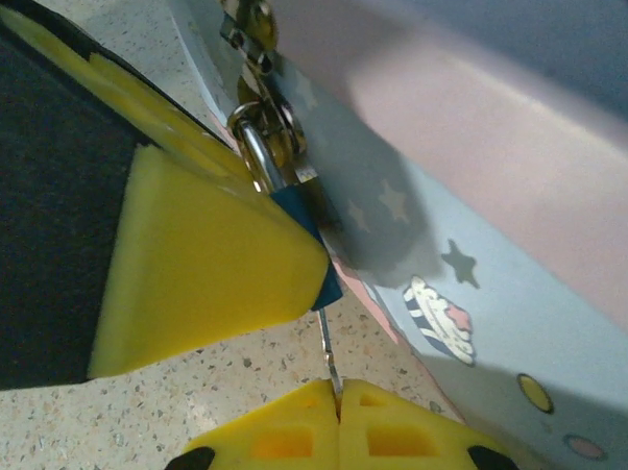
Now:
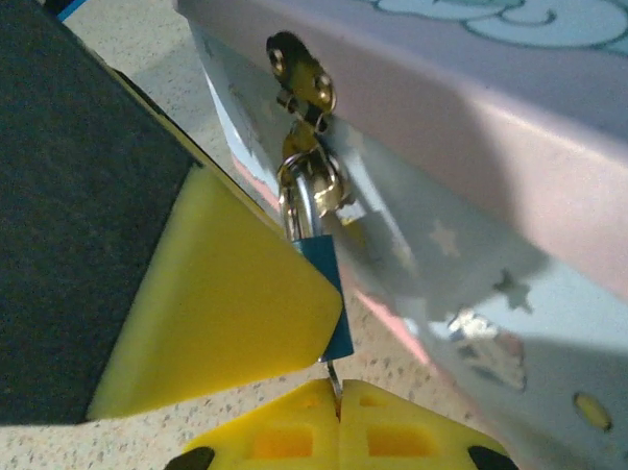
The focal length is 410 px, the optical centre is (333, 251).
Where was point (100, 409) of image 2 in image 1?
moved
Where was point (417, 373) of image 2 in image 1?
hidden
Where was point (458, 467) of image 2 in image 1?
on the gripper
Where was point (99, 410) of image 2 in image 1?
moved
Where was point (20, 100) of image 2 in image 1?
out of view
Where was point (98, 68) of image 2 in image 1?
moved
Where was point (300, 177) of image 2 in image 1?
moved
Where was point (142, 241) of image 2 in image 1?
moved
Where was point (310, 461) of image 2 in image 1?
on the gripper
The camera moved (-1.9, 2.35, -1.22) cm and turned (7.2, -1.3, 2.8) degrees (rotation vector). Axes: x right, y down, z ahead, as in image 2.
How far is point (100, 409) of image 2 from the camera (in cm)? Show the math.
Same point in image 1: it moved, so can't triangulate
Depth by eye: about 5.0 cm
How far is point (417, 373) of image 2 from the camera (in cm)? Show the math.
Same point in image 1: hidden, so can't triangulate
Depth by eye: about 14.4 cm
